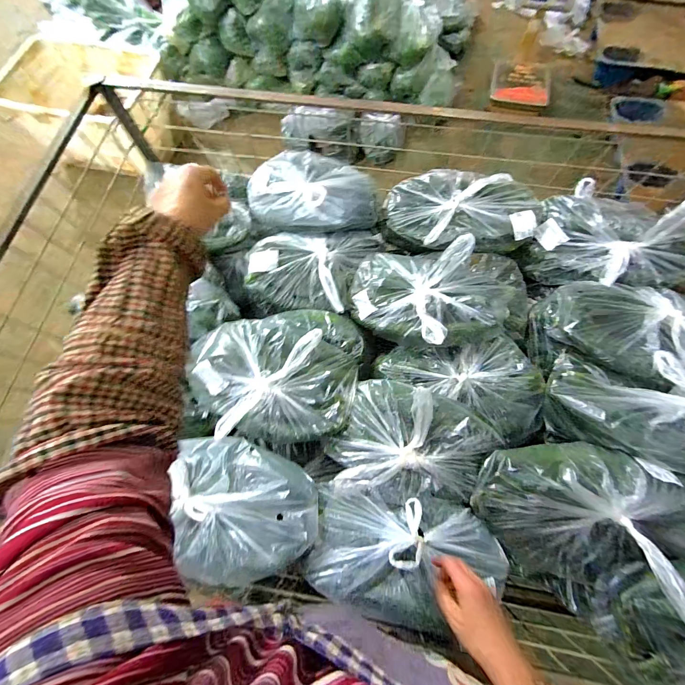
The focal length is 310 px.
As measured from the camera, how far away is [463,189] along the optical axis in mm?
804

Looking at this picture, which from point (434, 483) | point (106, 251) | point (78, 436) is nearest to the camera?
point (78, 436)

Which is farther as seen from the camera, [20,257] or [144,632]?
[20,257]

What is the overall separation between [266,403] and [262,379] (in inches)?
1.93

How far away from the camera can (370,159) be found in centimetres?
169.3

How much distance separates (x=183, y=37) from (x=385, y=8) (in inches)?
40.51

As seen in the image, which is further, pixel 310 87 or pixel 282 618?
pixel 310 87

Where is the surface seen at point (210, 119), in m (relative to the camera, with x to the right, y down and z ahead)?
(-0.780, -1.319, 1.821)

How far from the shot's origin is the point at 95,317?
0.820 ft

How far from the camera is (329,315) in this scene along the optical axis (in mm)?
754

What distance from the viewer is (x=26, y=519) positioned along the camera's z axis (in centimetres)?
17.6

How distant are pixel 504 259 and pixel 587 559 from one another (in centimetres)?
62.0

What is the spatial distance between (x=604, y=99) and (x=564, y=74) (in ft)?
1.007

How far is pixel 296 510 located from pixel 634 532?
0.500m

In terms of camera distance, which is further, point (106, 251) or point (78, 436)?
point (106, 251)

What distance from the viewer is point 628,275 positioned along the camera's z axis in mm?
681

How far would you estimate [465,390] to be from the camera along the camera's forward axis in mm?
633

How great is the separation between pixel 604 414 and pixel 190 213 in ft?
2.279

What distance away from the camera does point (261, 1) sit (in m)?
1.479

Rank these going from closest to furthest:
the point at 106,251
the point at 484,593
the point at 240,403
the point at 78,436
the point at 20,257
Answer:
the point at 78,436
the point at 106,251
the point at 484,593
the point at 240,403
the point at 20,257

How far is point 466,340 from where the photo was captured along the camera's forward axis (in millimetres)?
656

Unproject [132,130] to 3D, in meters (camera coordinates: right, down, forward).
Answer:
(-0.603, -0.609, 0.884)

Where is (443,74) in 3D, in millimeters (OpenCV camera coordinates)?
(588, -1559, 1795)
